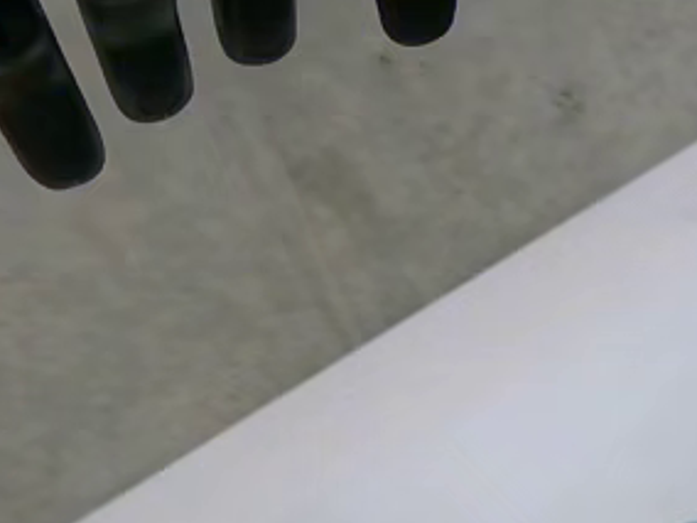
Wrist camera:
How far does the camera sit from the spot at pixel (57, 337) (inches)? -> Approximately 23 in
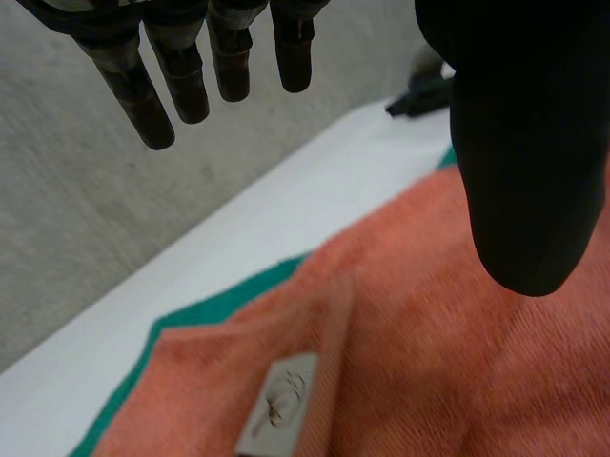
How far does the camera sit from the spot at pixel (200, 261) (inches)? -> Approximately 21 in
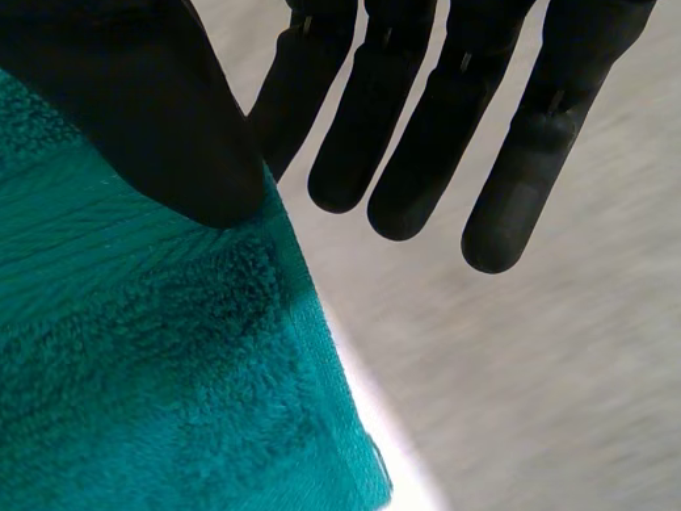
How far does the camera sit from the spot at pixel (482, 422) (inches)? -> Approximately 23 in
